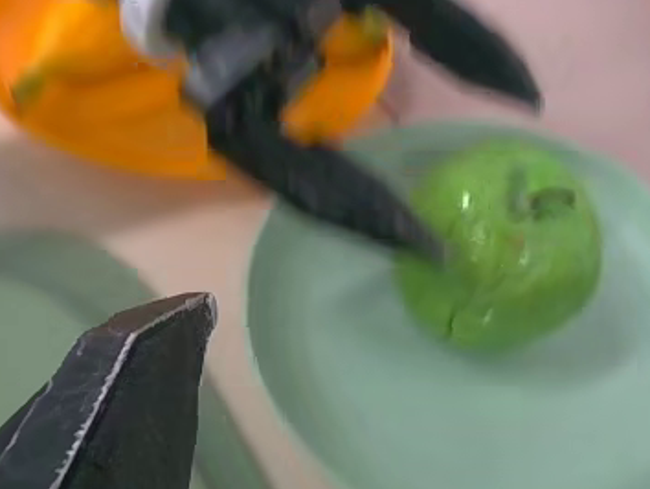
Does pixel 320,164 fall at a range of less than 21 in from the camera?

yes

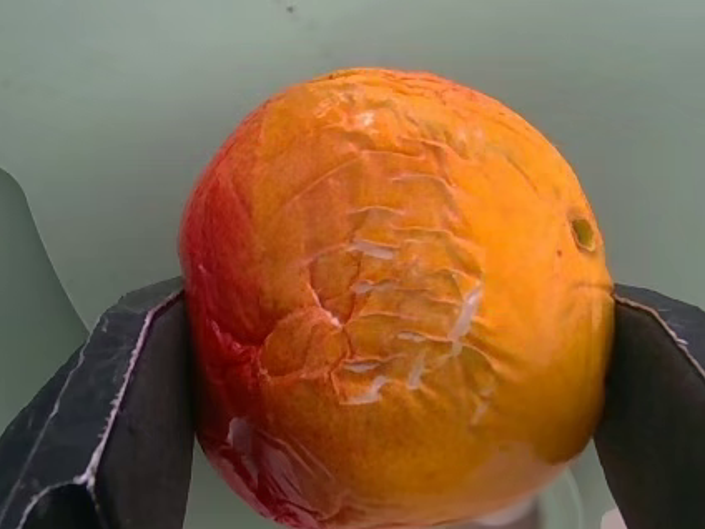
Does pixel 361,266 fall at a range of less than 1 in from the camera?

no

